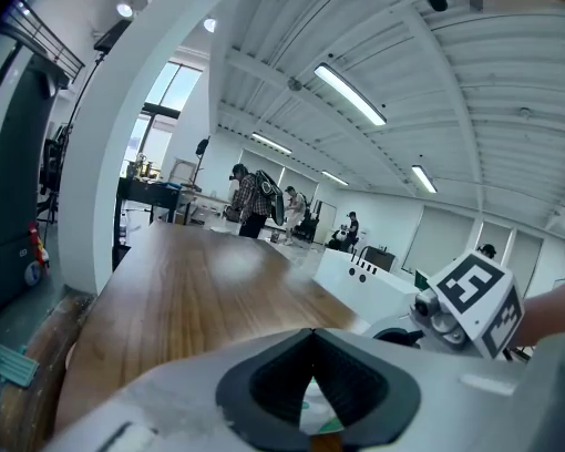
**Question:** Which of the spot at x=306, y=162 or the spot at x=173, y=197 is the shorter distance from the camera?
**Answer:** It looks like the spot at x=173, y=197 is nearer.

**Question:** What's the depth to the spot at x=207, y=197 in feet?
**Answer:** Somewhere near 10.0 feet.

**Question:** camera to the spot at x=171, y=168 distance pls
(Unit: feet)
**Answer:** Roughly 15.8 feet.

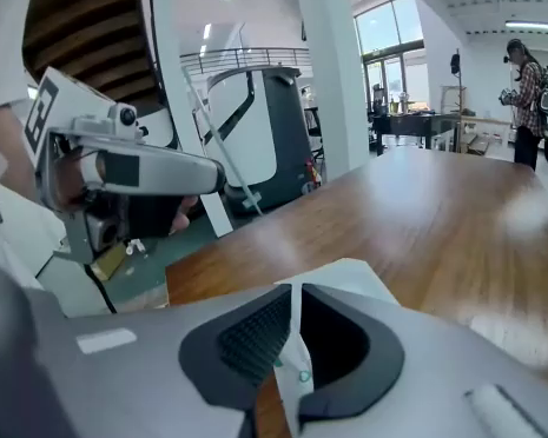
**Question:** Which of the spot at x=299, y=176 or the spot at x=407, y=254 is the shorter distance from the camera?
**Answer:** It looks like the spot at x=407, y=254 is nearer.

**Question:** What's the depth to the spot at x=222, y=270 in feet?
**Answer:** Somewhere near 1.0 feet.

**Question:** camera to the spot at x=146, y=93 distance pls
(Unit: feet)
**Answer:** Roughly 5.6 feet.

